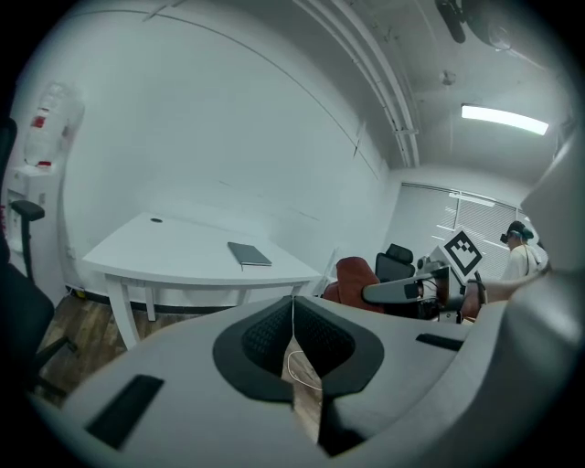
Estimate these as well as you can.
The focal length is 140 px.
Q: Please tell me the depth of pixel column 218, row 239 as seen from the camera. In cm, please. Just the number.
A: 70.9
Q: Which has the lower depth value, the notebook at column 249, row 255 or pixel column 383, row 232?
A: notebook at column 249, row 255
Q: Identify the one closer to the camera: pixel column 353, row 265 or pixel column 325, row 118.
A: pixel column 353, row 265
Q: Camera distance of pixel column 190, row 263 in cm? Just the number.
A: 38.2
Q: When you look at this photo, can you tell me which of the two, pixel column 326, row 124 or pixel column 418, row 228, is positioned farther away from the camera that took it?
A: pixel column 418, row 228
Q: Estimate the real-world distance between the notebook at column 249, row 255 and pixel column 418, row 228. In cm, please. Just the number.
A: 293.3
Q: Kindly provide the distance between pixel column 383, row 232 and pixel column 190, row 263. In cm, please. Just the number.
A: 298.8
